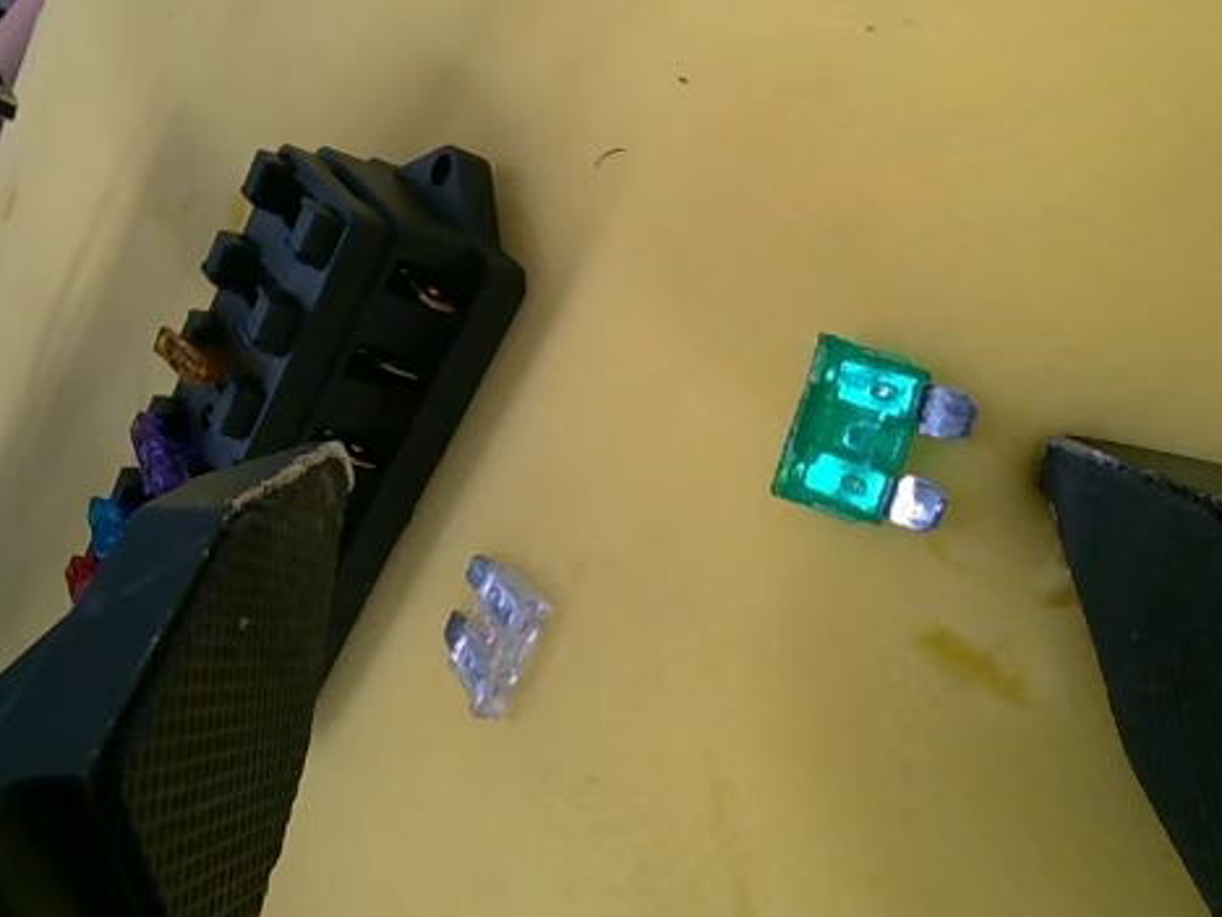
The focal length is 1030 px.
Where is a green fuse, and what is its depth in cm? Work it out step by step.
Position in the image: (862, 408)
Endpoints: (850, 517), (902, 361)
Span in the image = sqrt((902 - 850)^2 + (517 - 361)^2) = 164 px
Actual span ≈ 1.6 cm
Depth = focal length * actual span / span in the image = 1030 * 1.6 / 164 = 10.0 cm
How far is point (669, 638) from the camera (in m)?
0.123
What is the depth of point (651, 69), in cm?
14.4
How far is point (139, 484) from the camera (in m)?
0.175
